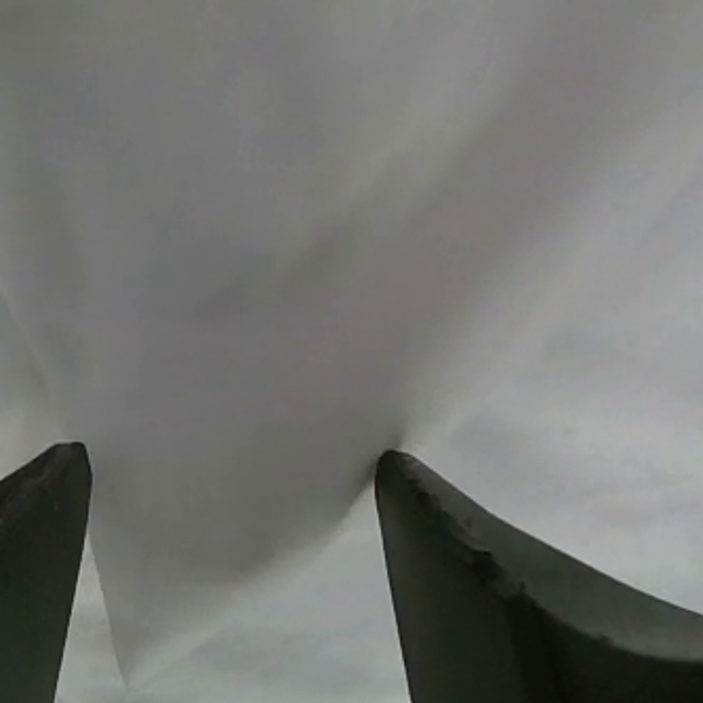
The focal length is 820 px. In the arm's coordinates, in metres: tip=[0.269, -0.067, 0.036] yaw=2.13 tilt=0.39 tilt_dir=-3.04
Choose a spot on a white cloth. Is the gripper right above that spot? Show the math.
White cloth: at (495, 165)
Spot straight below the gripper: (215, 407)
Gap right in the image ≈ 0.054 m
Gap up in the image ≈ 0.048 m
Image right, in the arm's axes = (cos(yaw), sin(yaw)) = (cos(2.13), sin(2.13)) = (-0.531, 0.848)
Image up, in the arm's axes = (-sin(yaw), cos(yaw)) = (-0.848, -0.531)
Move = gap right × image right + gap up × image up = 0.054 × (-0.531, 0.848) + 0.048 × (-0.848, -0.531) = (-0.069, 0.020) m
Goal = tip + move = (0.269, -0.067) + (-0.069, 0.020) = (0.200, -0.047) m
Distance to move = √((-0.069)² + 0.020²) = 0.072 m
Lined up (within 0.02 m)? 0.072 ≥ 0.02, so no
